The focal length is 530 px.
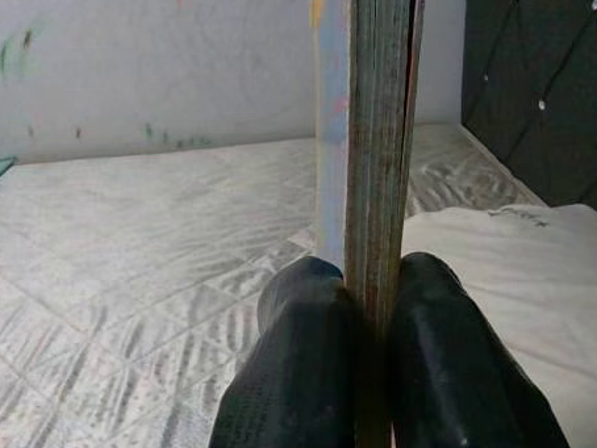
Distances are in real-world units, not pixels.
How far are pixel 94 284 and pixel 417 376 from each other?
0.917m

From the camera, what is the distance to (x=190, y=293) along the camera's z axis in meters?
0.857

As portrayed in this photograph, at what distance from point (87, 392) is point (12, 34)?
42.47 inches

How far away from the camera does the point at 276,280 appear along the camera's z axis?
3.87 inches

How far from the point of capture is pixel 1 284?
3.073 feet

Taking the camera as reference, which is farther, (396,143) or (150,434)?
(150,434)

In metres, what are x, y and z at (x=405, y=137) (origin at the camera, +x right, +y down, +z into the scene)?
(0.016, -0.013, 0.079)

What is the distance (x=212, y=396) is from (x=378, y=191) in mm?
619

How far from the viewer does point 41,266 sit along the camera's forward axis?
0.985 m

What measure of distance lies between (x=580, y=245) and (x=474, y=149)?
72.1 cm

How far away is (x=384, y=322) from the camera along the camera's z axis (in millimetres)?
85

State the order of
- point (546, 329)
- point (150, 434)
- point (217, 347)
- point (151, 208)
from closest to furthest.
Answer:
point (546, 329) → point (150, 434) → point (217, 347) → point (151, 208)

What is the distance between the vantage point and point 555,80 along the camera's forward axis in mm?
943

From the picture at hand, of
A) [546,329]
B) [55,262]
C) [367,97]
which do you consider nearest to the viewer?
[367,97]

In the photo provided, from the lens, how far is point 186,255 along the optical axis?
38.05 inches

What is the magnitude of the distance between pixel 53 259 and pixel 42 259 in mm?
21

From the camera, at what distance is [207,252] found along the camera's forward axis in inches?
38.18

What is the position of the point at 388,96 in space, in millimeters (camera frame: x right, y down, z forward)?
(13, -18, 78)

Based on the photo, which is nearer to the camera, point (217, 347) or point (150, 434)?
point (150, 434)

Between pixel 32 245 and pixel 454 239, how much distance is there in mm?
825

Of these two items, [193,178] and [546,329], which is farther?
[193,178]

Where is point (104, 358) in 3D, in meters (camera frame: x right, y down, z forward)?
(-0.266, 0.185, 0.731)

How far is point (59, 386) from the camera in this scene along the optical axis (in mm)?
689
